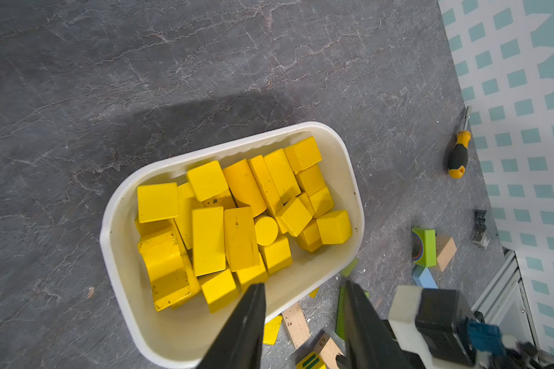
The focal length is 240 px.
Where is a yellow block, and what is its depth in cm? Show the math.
Position in the image: (156, 197)
Opposite edges: (155, 184), (159, 219)
Apparent span = √((159 − 155)² + (219 − 184)²) = 35 px
Physical span ≈ 2.9 cm
Distance = focal length × physical span / apparent span = 240 × 2.9 / 35 = 19.9 cm
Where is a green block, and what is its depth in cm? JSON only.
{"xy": [425, 235], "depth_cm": 41.4}
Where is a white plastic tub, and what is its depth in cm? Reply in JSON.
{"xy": [173, 336], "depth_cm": 21.2}
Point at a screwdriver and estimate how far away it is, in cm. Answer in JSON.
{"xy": [458, 155], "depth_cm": 49.6}
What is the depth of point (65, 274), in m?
0.211
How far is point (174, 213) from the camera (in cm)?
21.6
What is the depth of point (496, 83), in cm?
54.4
